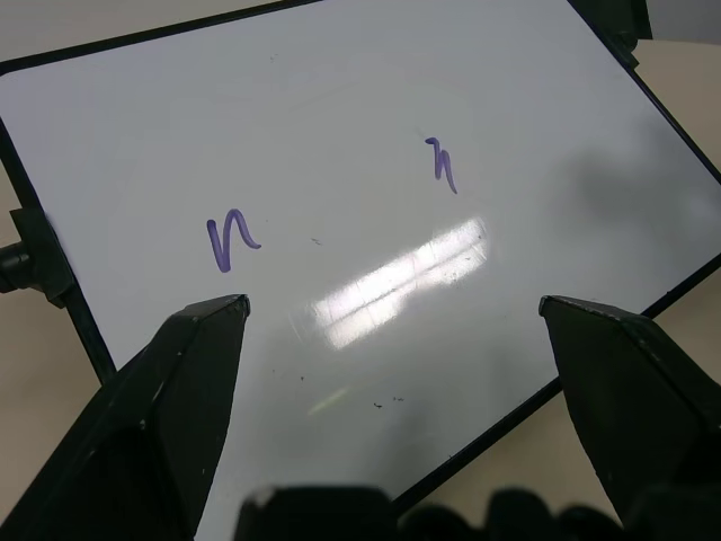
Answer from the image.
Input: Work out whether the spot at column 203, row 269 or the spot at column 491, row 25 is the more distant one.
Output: The spot at column 491, row 25
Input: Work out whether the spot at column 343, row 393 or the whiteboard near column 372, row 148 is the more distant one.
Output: The whiteboard near column 372, row 148
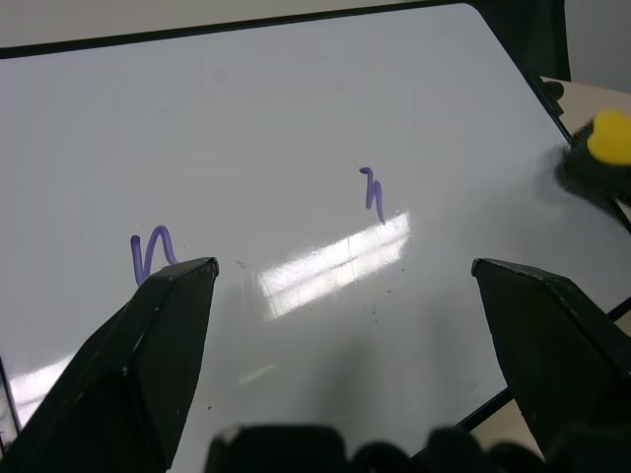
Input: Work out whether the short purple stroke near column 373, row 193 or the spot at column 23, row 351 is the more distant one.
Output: The short purple stroke near column 373, row 193
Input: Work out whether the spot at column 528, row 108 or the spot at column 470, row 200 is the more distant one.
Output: The spot at column 528, row 108
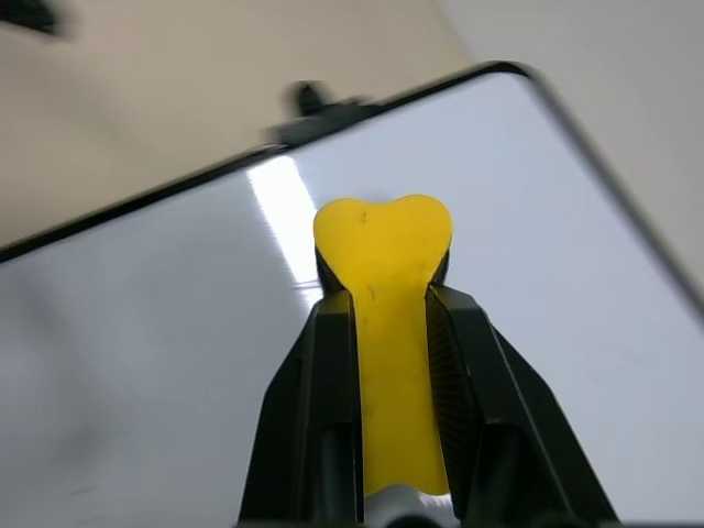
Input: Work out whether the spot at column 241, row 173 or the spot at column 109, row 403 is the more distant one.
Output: The spot at column 241, row 173
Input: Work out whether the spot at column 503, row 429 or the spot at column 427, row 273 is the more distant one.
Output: The spot at column 427, row 273
